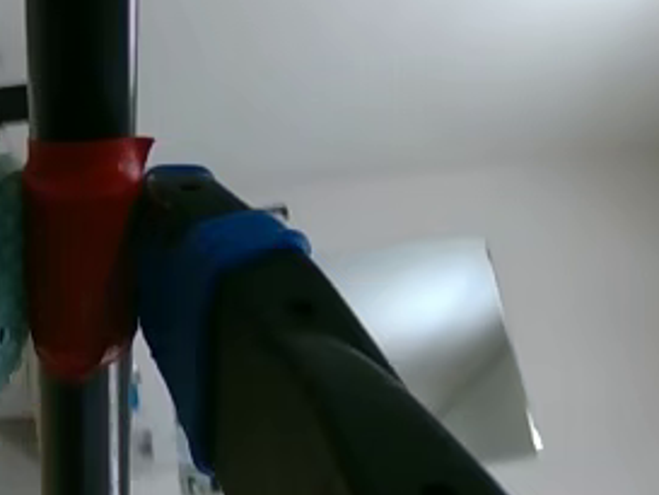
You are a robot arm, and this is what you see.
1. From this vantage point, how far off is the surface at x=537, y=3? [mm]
~2201 mm.
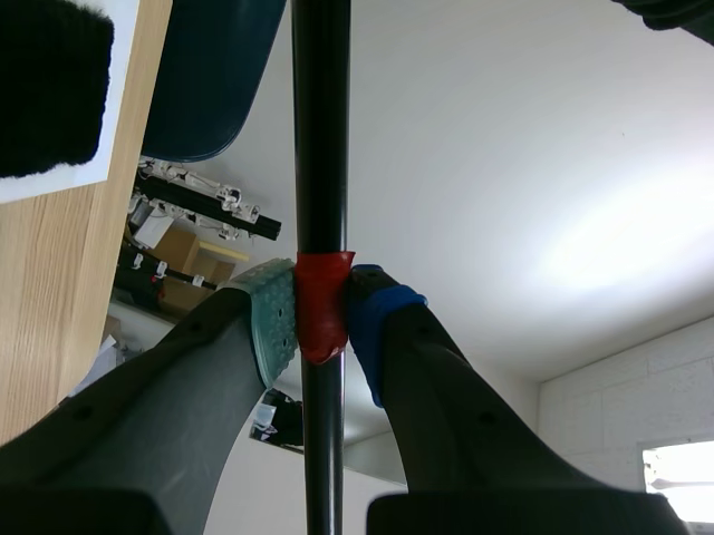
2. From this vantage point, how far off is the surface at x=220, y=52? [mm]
~490 mm.
